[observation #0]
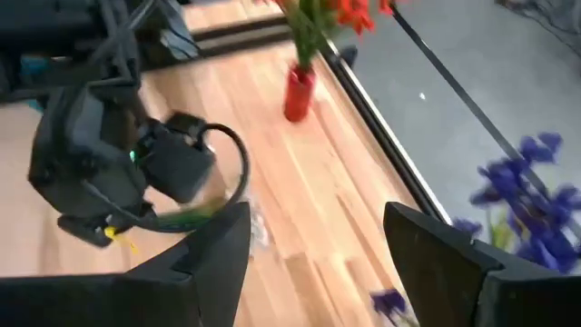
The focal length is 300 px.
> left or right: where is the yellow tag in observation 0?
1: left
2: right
1
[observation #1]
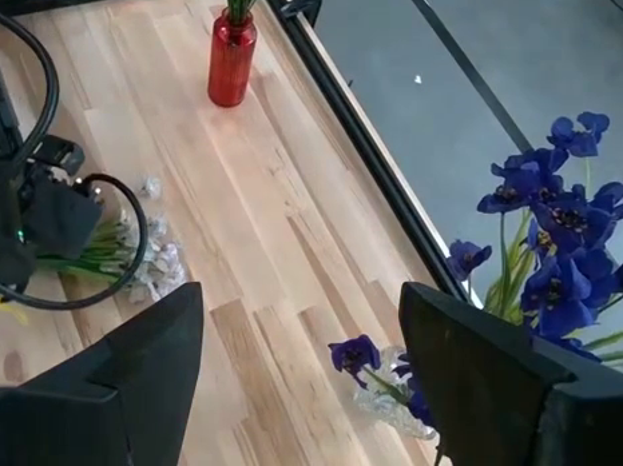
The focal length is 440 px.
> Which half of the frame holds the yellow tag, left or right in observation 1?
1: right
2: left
2
